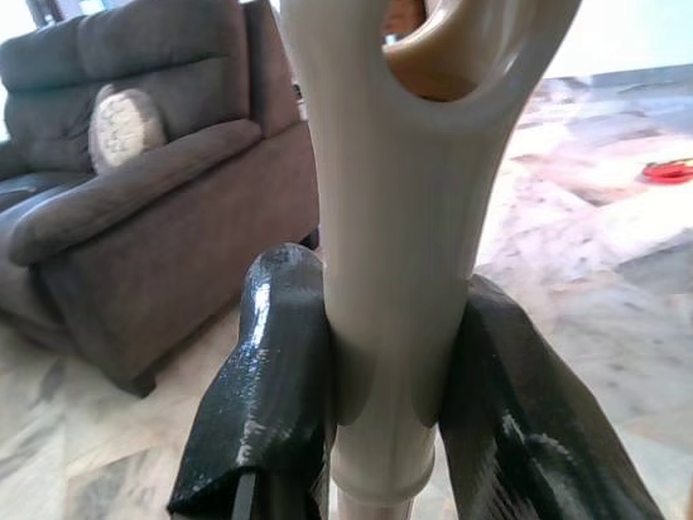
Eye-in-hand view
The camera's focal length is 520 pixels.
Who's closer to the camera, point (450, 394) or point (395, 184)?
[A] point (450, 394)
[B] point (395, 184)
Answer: [B]
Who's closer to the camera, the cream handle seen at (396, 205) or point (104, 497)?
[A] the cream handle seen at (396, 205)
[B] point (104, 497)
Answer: [A]
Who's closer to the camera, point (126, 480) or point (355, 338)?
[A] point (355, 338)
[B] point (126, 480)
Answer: [A]
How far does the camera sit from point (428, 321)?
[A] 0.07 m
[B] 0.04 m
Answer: [A]
